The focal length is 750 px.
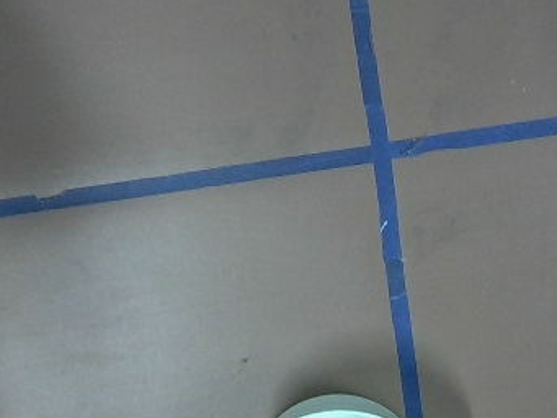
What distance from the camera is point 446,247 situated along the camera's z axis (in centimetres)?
42.1

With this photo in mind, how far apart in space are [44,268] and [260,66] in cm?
16.6

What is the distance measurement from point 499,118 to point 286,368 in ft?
0.61

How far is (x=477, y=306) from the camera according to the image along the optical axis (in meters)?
0.43

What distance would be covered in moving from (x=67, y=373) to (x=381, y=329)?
0.600 feet

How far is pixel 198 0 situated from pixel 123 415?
0.791ft

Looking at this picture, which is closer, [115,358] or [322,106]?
[322,106]

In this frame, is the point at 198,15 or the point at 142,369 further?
the point at 142,369

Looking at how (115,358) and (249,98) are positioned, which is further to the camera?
(115,358)

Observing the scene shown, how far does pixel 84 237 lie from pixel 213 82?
113 millimetres

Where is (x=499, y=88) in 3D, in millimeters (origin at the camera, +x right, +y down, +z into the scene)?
(119, -65, 401)

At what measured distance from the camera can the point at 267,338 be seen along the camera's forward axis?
1.439ft

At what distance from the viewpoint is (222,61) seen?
406 millimetres

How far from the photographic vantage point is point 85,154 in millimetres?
421

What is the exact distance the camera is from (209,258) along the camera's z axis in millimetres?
430

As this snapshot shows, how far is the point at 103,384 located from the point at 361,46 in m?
0.24

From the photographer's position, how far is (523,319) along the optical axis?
1.403ft

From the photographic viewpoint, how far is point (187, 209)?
424mm

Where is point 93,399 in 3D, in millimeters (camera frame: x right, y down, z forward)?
(-107, 111, 451)

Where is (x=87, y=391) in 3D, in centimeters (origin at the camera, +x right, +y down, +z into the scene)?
(-11.0, 10.6, 45.1)

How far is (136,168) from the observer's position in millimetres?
421
